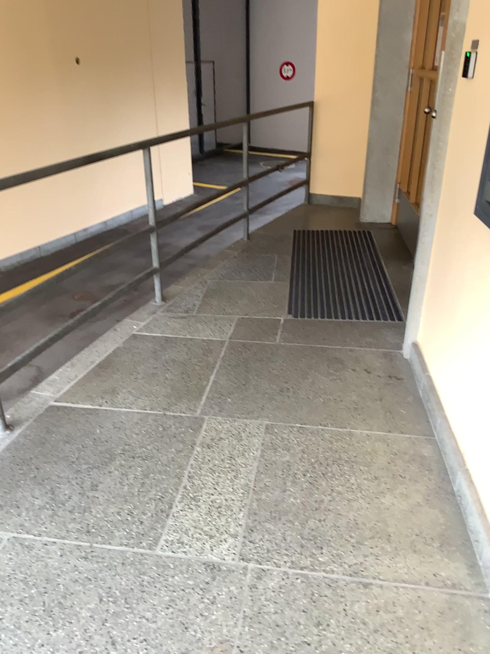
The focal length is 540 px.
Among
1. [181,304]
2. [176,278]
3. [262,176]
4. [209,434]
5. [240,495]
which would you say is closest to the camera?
[240,495]

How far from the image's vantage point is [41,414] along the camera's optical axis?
2258 millimetres

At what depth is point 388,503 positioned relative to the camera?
5.86 feet

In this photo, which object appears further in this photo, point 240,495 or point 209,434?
point 209,434

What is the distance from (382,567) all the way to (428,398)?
78 cm

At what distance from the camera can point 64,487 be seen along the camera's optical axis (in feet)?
6.12

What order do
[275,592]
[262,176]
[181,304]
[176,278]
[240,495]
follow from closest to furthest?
[275,592] < [240,495] < [181,304] < [176,278] < [262,176]

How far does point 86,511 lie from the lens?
1.77m

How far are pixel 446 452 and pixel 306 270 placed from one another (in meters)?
1.99

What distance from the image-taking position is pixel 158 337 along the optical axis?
2883mm

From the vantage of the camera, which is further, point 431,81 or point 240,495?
point 431,81

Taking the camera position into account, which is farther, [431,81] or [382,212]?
[382,212]

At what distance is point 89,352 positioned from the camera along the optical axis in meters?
2.71

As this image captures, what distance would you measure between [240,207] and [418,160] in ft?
4.60

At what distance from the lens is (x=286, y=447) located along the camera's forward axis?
2.06 metres

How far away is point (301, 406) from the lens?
2301mm

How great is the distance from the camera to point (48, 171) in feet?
7.17

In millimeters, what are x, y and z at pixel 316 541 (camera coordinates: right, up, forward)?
(221, -675, 1650)

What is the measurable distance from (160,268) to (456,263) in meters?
1.82

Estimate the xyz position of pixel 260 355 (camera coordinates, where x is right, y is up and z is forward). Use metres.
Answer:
(0.08, -0.18, 2.70)

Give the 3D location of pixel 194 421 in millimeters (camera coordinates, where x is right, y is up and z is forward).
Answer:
(-205, -416, 2217)

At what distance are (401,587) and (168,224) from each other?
2.46 meters

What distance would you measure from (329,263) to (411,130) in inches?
48.5
